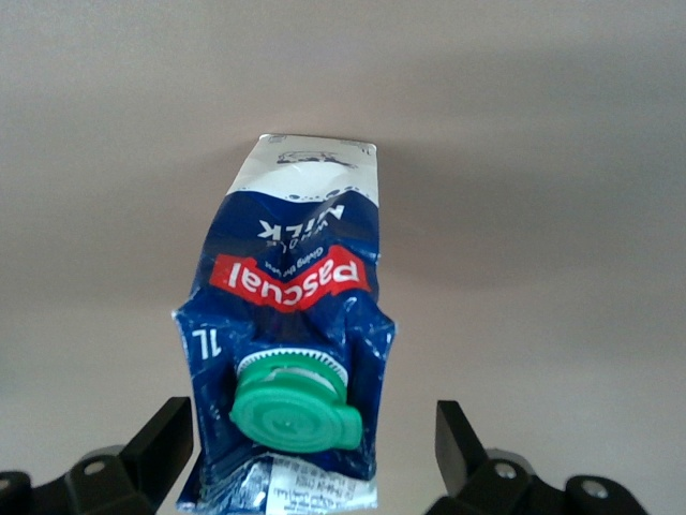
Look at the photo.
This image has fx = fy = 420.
Input: Locate the milk and estimate the distance from the camera (mm).
Output: <295, 291>, 129 millimetres
Input: Now find how far the surface at <471, 444> is from the surface at <669, 145>.
Output: The real-world distance between the surface at <669, 145> and the surface at <471, 444> is approximately 256 millimetres.
Input: In the actual world, the surface at <466, 150> is how far from the surface at <537, 232>?
Output: Taking depth into account, the surface at <466, 150> and the surface at <537, 232> are 83 millimetres apart.
